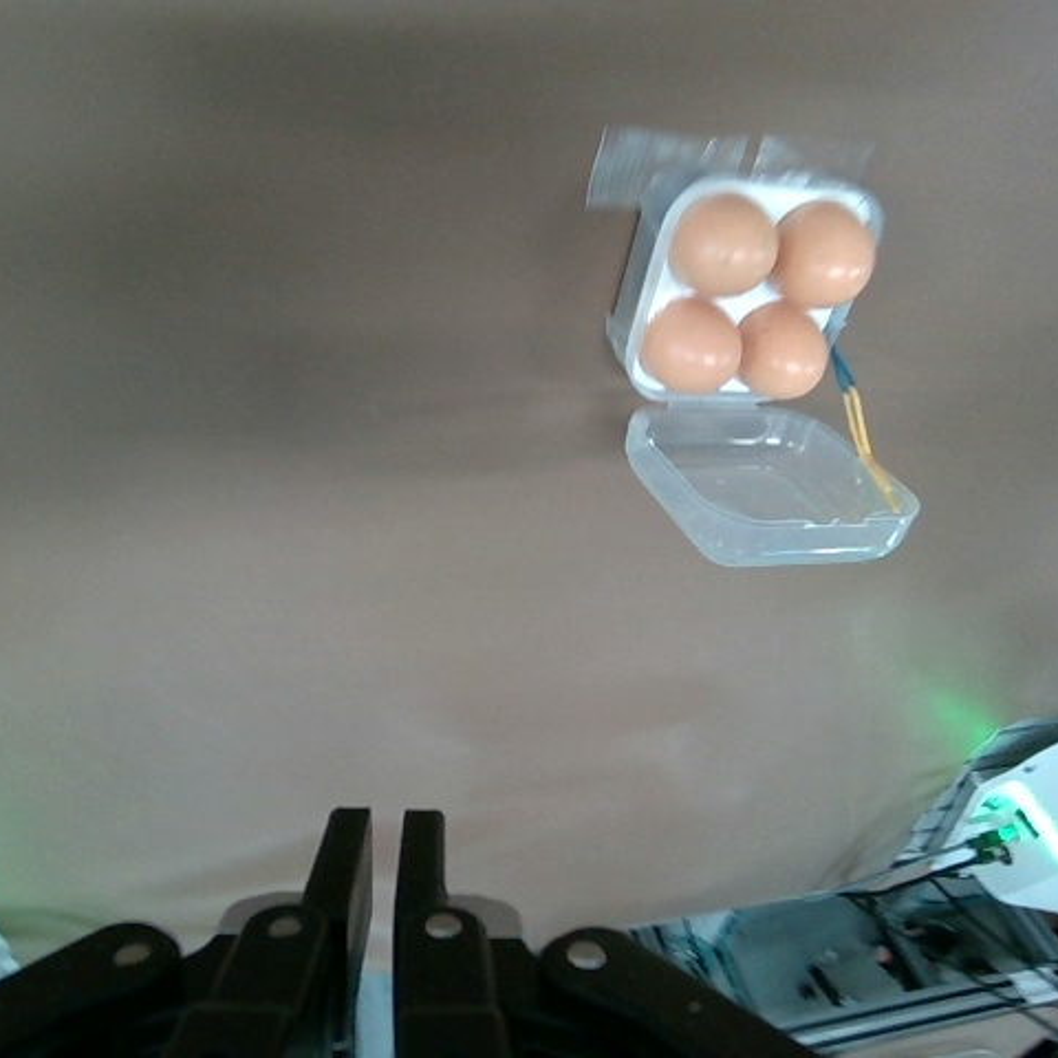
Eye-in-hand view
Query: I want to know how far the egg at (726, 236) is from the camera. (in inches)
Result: That's 13.7 in.
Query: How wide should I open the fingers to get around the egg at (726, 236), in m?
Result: Close to 0.044 m.
